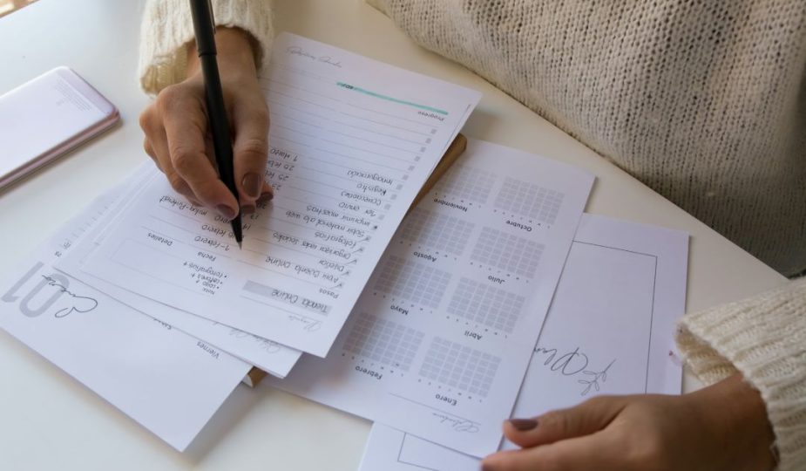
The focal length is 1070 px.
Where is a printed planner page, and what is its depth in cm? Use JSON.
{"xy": [310, 211], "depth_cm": 55.1}
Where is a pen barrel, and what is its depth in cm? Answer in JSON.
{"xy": [220, 133], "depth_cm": 54.5}
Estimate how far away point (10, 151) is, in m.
0.585
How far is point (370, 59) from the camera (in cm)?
62.4
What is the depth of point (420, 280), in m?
0.532
